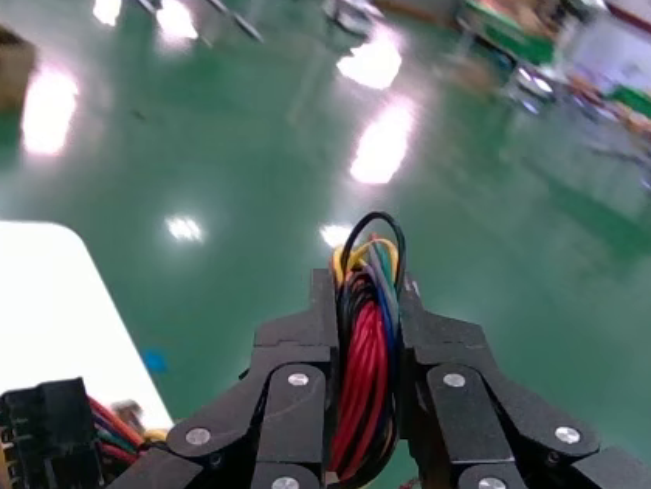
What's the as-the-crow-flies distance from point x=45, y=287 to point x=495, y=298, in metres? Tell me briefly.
The vector from point x=45, y=287 to point x=495, y=298 has a length of 2.01 m.
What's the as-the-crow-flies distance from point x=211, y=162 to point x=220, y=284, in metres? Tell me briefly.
The vector from point x=211, y=162 to point x=220, y=284 has a length of 0.87 m.
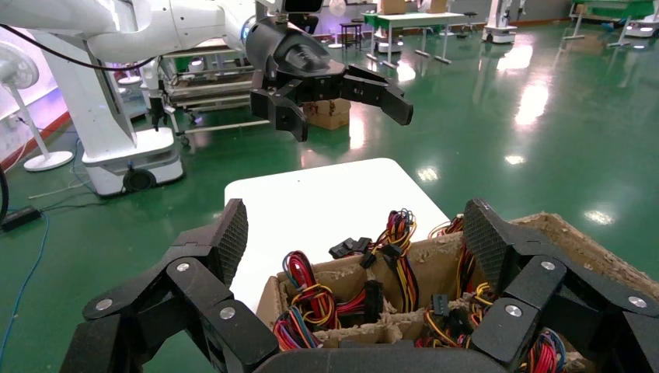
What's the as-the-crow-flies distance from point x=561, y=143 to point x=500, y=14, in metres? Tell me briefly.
The vector from point x=561, y=143 to point x=500, y=14 has a length of 4.00 m.
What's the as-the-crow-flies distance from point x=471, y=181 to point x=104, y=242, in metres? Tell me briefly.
The vector from point x=471, y=181 to point x=104, y=242 has a length of 1.97 m.
